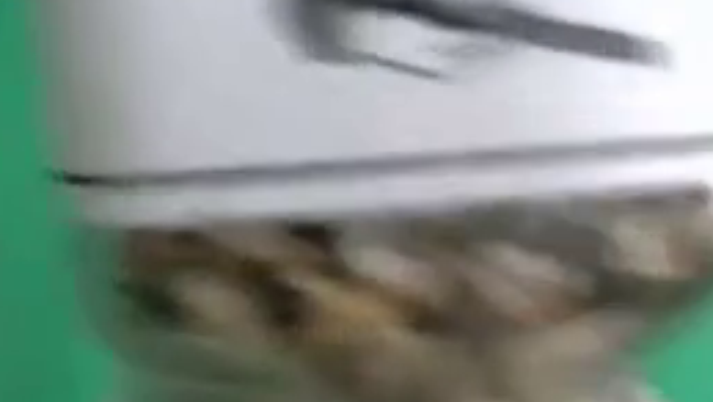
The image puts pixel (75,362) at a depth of 0.279 metres.
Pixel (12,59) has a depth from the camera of 0.345 metres.
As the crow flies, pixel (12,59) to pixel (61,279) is 0.099 metres.
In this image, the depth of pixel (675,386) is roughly 0.330 metres.
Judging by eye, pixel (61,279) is 0.296 metres from the camera.
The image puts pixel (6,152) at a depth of 0.319 metres.
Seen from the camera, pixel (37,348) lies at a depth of 0.279 metres.
